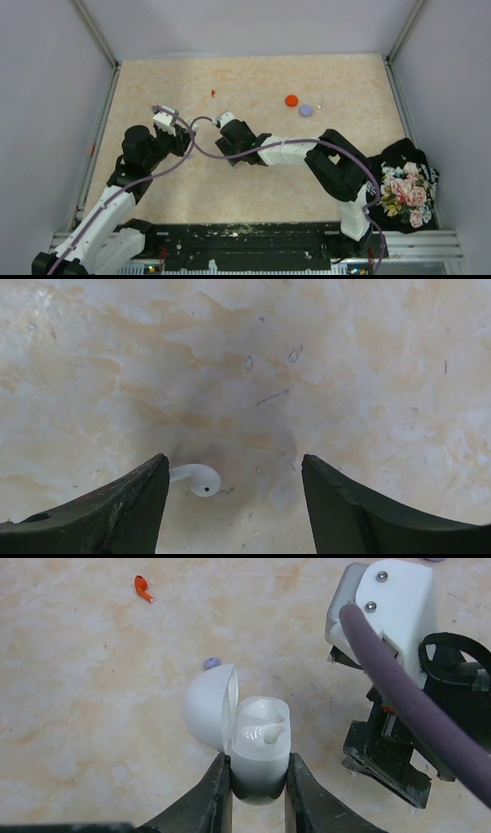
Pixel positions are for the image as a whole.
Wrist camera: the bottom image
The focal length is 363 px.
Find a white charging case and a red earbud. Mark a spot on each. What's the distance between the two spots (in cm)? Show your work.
White charging case: pixel (260, 736), depth ≈ 12.3 cm
Red earbud: pixel (143, 587), depth ≈ 39.6 cm
Difference in the image plane ≈ 19.6 cm
Depth difference = 39.6 − 12.3 = 27.3 cm
Total distance = √(difference in the image plane² + depth difference²) = √(19.6² + 27.3²) = 33.6 cm
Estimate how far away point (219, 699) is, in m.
0.120
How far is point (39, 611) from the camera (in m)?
0.380
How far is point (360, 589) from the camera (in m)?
0.183
